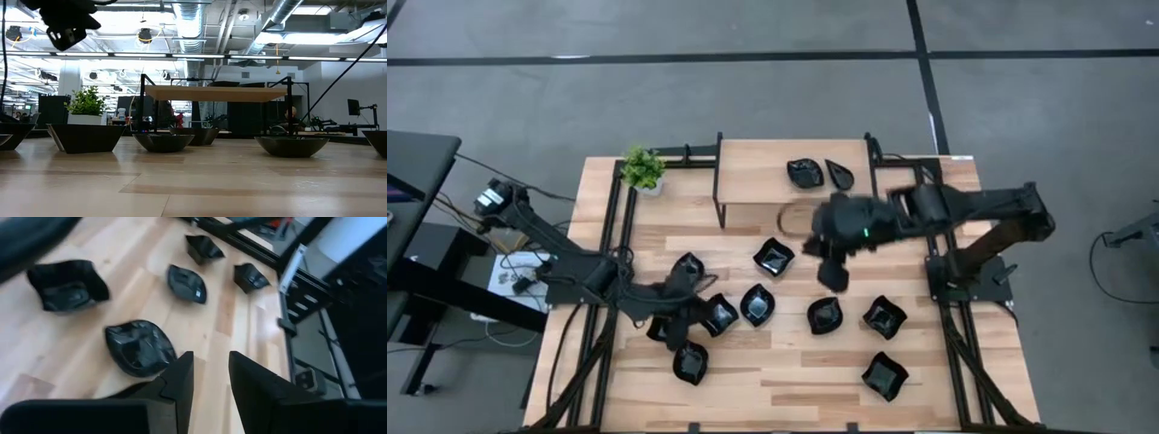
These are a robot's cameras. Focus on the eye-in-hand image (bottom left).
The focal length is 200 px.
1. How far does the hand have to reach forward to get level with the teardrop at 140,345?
Approx. 15.1cm
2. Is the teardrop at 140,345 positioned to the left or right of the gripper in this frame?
Left
